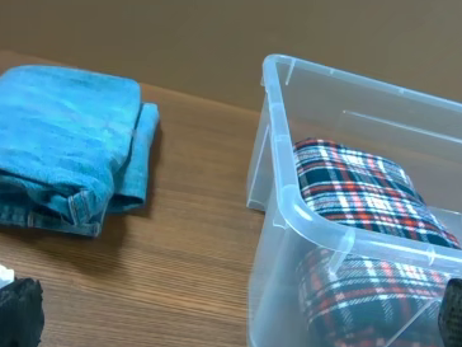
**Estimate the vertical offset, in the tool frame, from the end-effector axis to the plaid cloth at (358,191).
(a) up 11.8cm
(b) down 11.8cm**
b

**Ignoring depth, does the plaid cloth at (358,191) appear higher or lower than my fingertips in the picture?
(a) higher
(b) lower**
a

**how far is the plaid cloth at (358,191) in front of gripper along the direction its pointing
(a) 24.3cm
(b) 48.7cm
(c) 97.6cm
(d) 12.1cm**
a

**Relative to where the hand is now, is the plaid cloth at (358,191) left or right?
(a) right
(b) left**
a

